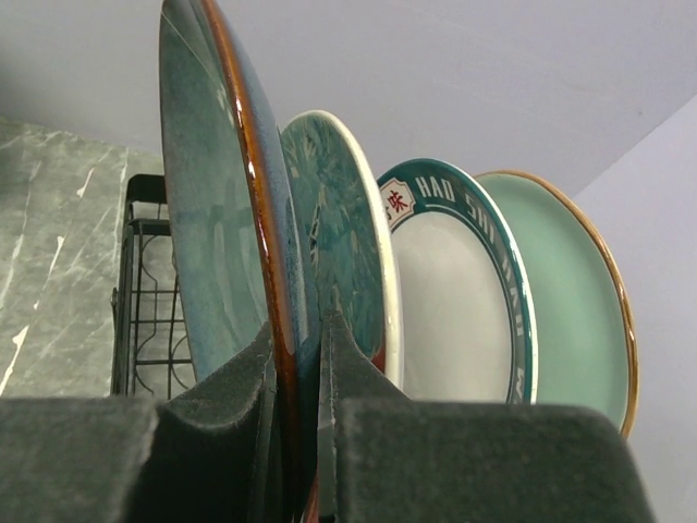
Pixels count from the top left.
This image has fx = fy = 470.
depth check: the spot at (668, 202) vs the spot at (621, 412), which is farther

spot at (668, 202)

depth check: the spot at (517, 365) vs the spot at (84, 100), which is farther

spot at (84, 100)

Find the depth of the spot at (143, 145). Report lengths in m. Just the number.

0.625

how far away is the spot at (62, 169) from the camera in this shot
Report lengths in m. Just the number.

0.573

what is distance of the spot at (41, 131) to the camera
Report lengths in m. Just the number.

0.590

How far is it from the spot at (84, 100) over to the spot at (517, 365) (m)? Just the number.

0.592

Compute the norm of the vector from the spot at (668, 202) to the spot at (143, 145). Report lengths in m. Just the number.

0.660

